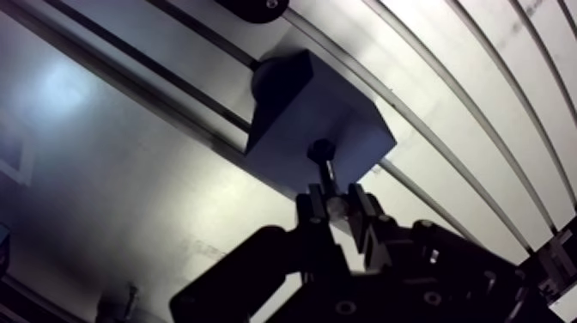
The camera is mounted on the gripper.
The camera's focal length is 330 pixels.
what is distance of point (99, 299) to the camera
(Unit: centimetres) 44.1 cm
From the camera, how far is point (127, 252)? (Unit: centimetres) 37.1 cm
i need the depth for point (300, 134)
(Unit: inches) 8.2 in
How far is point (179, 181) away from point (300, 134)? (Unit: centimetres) 15.2 cm
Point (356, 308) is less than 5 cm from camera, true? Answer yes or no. no
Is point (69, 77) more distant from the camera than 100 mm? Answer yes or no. yes
